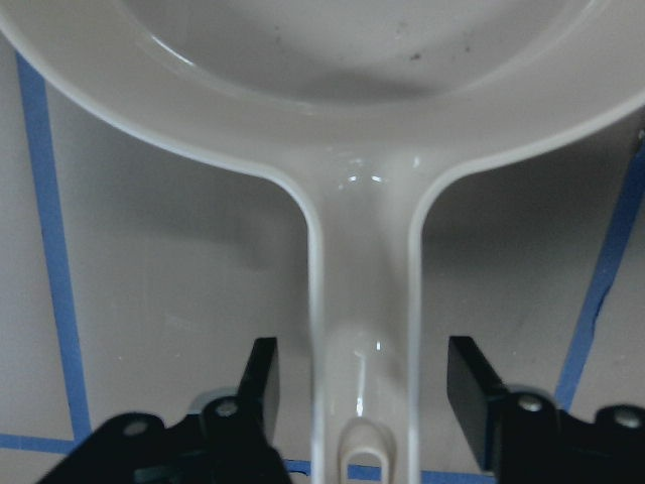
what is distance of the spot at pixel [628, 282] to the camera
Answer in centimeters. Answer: 20.4 centimeters
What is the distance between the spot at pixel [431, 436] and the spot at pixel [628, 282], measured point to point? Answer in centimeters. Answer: 11.7 centimeters
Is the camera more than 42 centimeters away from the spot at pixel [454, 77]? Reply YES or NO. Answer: NO
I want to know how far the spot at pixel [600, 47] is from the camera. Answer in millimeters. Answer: 152 millimeters
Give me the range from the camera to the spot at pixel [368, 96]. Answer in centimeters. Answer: 17.5 centimeters
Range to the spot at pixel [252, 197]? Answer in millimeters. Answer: 194 millimeters
